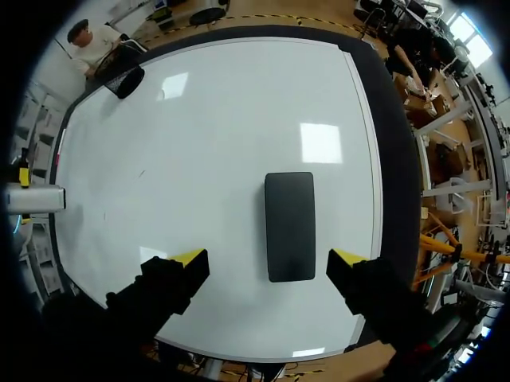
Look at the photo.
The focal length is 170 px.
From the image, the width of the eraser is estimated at 1.8 inches.
